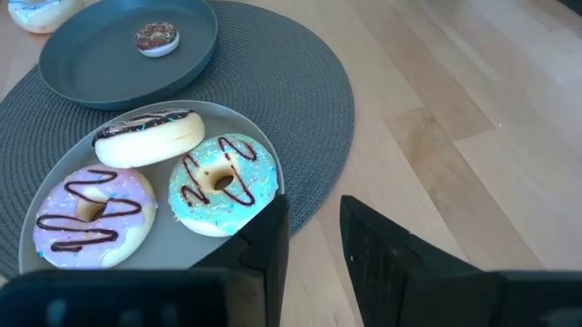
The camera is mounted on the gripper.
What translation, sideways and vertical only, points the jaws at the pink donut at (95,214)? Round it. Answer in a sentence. Aiming the tool tip at the pink donut at (95,214) without moving forward requires 16 cm left and 6 cm down.
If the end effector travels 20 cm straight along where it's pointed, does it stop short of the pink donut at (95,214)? no
